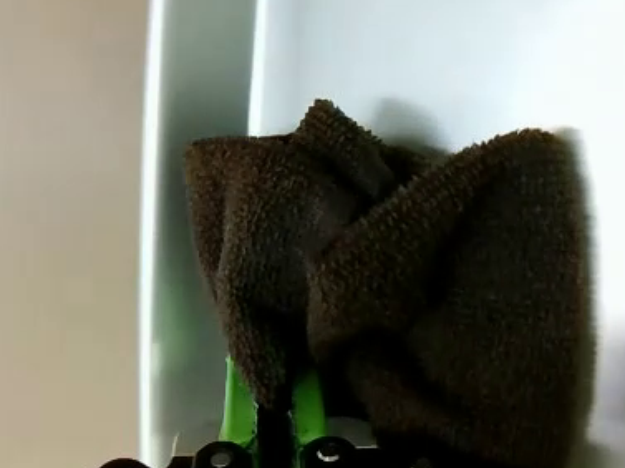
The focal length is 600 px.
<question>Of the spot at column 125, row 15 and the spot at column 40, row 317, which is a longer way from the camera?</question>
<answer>the spot at column 40, row 317</answer>
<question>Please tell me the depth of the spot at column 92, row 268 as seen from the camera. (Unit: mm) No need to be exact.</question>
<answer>231 mm</answer>
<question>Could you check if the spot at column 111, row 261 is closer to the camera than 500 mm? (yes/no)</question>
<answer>yes</answer>
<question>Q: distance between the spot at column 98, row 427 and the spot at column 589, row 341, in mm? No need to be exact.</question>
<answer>210 mm</answer>
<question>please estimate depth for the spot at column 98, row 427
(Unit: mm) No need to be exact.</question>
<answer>248 mm</answer>
